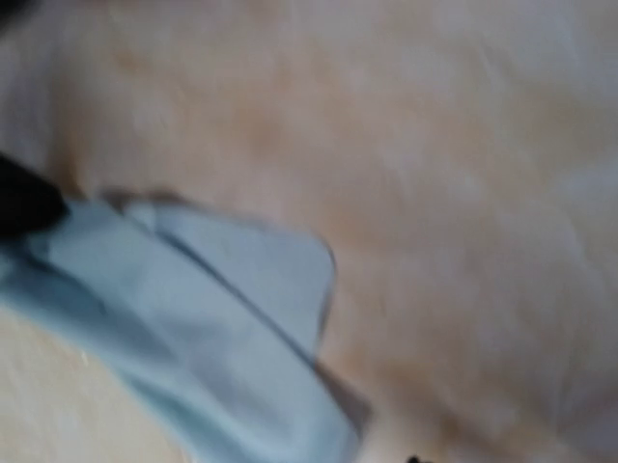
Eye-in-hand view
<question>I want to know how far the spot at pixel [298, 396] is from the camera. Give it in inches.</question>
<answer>Estimated at 5.8 inches.</answer>
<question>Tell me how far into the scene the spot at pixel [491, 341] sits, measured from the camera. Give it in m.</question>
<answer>0.135 metres, roughly.</answer>
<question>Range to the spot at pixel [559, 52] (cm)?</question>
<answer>It's about 13.6 centimetres away.</answer>
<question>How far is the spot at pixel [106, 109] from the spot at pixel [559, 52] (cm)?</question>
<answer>I get 15.7 centimetres.</answer>
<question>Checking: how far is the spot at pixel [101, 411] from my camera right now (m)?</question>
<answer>Roughly 0.165 metres.</answer>
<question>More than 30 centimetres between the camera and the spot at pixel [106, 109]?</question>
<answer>no</answer>
